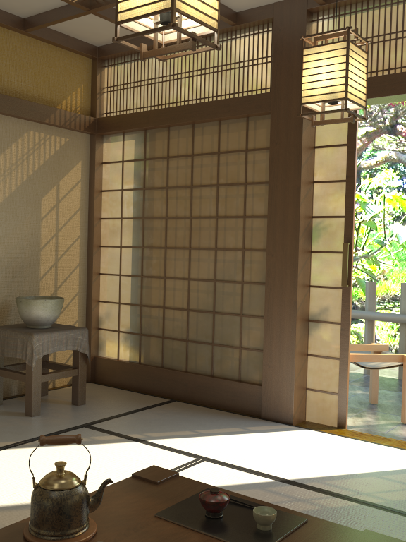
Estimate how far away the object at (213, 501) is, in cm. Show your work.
Edge pixels: (214, 487), (214, 518)
True size ≈ 10.1 cm
Size in the image = 518 - 487 = 31 px
Focal length ≈ 630 px
Depth = focal length · true size / size in the image = 630 · 10.1 / 31 = 205.3 cm
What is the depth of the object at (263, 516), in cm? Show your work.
Edge pixels: (264, 506), (264, 531)
True size ≈ 7.8 cm
Size in the image = 531 - 506 = 25 px
Depth = focal length · true size / size in the image = 630 · 7.8 / 25 = 196.6 cm
